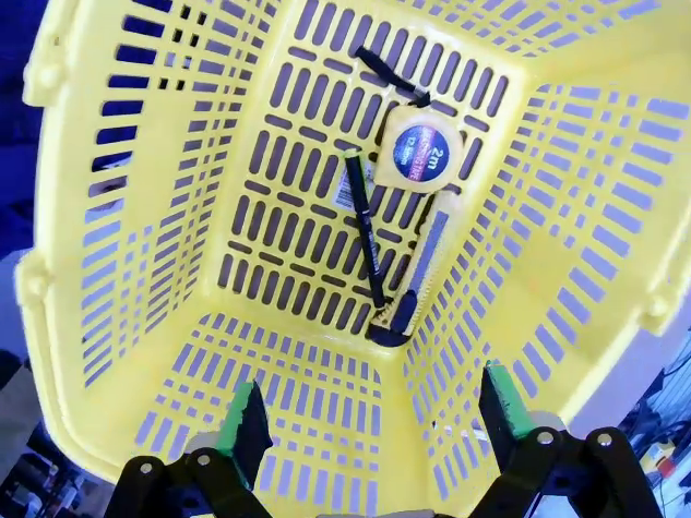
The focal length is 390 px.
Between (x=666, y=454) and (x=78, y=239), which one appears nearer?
(x=78, y=239)

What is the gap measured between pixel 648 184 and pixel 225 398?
0.952 feet

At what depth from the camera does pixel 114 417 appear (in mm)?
209

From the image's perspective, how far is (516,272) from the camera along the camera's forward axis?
0.227 metres

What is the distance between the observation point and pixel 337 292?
33.7 cm

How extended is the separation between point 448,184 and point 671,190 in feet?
0.614

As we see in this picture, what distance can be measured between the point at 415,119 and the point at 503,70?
0.086 m

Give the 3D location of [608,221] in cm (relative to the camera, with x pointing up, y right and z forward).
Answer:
(2.0, 12.8, 16.2)

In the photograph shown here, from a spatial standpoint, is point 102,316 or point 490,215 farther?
point 490,215

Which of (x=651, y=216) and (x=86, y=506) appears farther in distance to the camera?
(x=86, y=506)

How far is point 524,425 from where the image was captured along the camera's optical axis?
0.101m

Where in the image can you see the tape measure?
[423,155]

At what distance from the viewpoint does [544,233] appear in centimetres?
21.0

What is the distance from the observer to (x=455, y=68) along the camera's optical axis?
264mm

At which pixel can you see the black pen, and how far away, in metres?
[365, 230], 0.305 metres

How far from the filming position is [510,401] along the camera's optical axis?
0.113 m

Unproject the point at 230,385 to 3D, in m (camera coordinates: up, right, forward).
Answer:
(-0.094, -0.086, 0.275)

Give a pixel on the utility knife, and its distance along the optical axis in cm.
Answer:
[420,284], 33.0 cm

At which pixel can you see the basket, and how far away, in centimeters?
(128, 217), 18.5 centimeters

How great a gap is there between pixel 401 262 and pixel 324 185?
0.089 m

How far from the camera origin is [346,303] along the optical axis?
34.1cm
